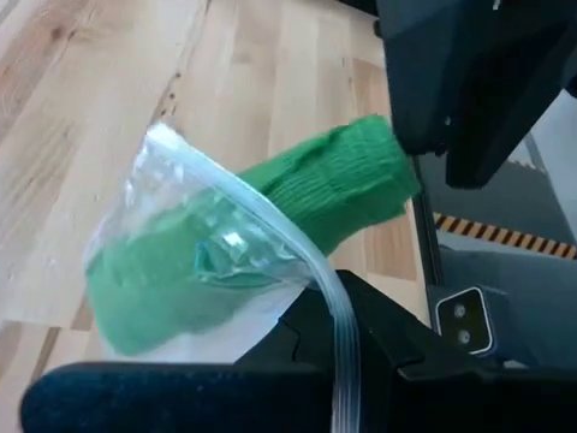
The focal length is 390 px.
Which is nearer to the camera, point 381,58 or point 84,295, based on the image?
point 84,295

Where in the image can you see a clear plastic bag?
[196,257]

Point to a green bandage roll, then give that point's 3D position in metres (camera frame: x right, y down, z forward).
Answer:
(321,194), at (0.008, -0.006, 0.099)

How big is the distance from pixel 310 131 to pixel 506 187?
5.351 ft

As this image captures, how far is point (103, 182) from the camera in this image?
269mm

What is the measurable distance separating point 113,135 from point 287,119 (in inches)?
5.99

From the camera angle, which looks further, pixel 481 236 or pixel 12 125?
pixel 481 236

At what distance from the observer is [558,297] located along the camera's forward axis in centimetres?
49.4

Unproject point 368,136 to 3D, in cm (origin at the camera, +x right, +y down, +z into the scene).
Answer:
(2.1, -2.1, 10.4)

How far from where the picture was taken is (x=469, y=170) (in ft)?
0.367

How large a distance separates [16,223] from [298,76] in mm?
285

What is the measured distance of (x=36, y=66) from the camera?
29.8 centimetres

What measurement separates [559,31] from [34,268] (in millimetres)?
266

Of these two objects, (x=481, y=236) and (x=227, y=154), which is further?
(x=481, y=236)

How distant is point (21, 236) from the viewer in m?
0.232

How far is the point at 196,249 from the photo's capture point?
11.0 cm

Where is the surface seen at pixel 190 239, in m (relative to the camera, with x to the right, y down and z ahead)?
(-0.028, 0.007, 0.111)

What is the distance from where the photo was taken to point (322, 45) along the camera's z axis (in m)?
0.451

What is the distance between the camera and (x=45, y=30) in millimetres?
318
